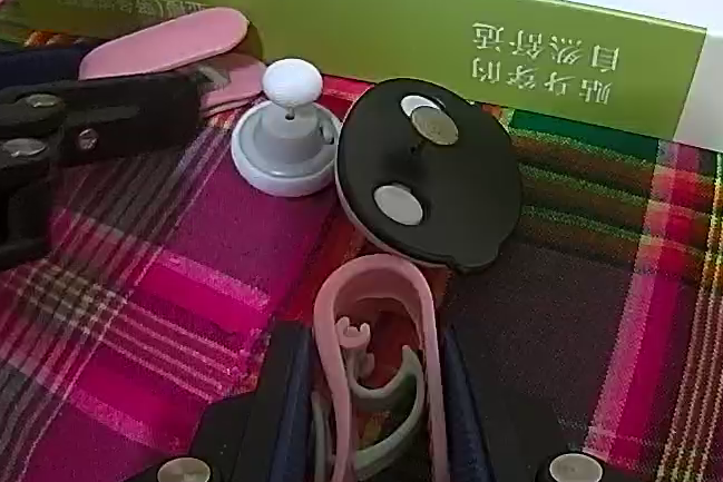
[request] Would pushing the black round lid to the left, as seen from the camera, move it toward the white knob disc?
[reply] yes
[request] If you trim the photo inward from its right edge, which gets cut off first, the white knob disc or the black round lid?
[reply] the black round lid
